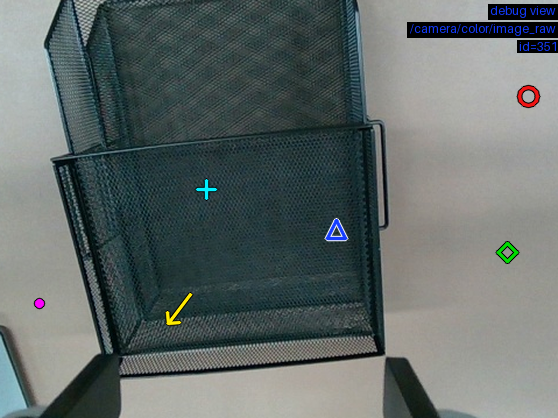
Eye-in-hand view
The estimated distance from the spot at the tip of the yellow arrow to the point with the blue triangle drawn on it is 8.1 inches.
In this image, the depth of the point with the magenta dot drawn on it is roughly 21.9 inches.
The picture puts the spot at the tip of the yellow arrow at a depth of 18.3 inches.
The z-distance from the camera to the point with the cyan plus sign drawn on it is 19.8 inches.
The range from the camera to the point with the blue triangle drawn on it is 20.1 inches.
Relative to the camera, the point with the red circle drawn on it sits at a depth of 18.5 inches.
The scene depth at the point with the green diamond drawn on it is 20.5 inches.
